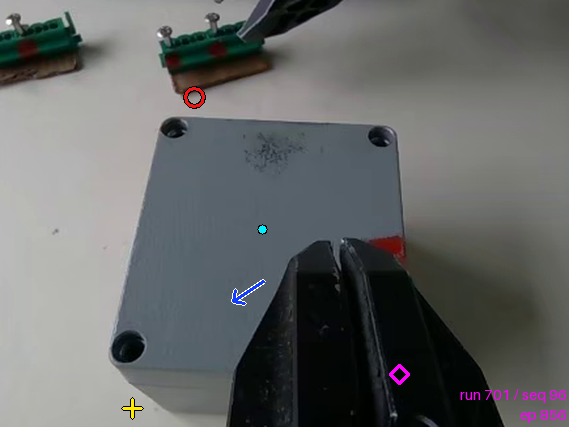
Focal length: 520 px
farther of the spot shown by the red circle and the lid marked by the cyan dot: spot shown by the red circle
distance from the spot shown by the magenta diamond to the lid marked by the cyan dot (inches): 3.2
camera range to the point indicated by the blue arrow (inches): 5.1
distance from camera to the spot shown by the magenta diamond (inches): 2.4
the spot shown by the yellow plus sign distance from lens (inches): 6.7
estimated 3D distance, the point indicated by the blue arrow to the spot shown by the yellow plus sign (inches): 2.7
